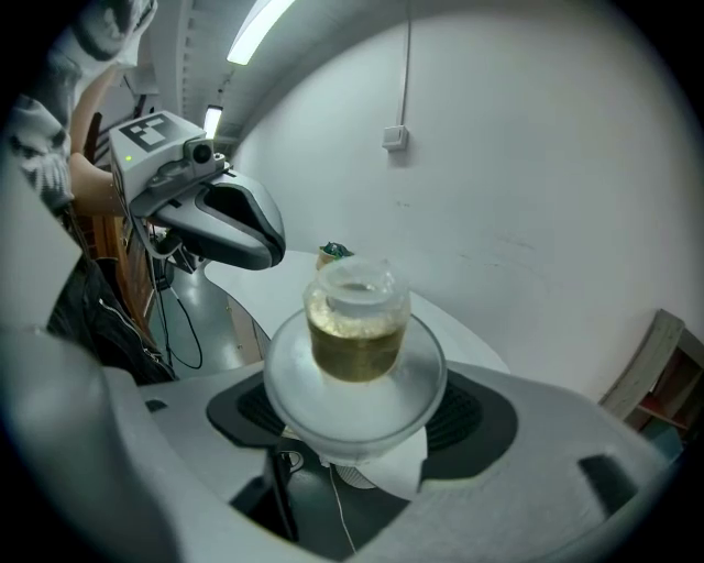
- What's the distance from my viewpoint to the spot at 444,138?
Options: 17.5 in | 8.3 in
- 17.5 in
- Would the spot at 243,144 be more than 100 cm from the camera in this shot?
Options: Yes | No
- Yes
